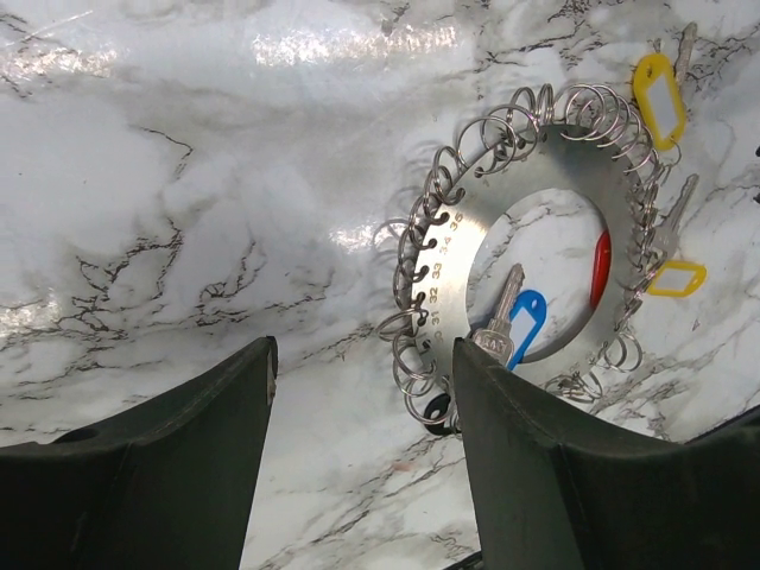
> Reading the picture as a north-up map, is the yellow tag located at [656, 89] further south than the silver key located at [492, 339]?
No.
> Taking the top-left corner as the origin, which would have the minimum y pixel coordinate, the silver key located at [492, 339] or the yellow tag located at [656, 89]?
The yellow tag.
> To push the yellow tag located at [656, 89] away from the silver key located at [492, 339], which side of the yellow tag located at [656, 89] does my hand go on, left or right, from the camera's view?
Left.
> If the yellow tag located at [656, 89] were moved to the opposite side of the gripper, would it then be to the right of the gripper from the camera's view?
No.
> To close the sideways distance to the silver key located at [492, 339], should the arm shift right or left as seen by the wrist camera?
Right.
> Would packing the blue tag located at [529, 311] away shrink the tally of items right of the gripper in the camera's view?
Yes.
